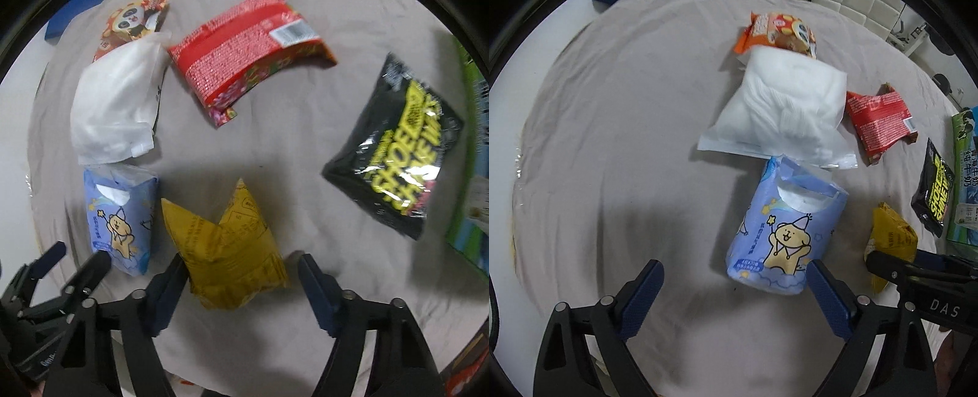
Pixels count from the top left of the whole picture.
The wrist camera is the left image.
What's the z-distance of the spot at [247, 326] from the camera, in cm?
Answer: 18.7 centimetres
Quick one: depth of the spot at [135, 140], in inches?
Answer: 5.8 inches
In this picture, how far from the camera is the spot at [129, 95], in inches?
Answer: 5.1 inches
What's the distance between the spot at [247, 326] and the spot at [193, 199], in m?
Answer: 0.154 metres
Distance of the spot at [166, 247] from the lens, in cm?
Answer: 19.0 centimetres
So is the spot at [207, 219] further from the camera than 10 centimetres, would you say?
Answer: yes
